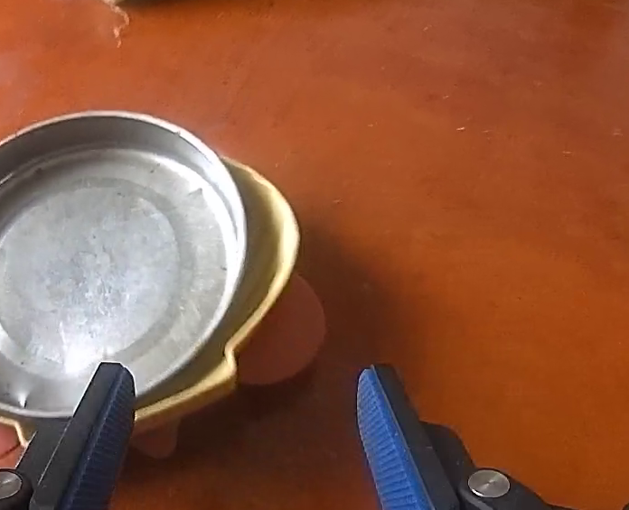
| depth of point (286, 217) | 20.7 centimeters |
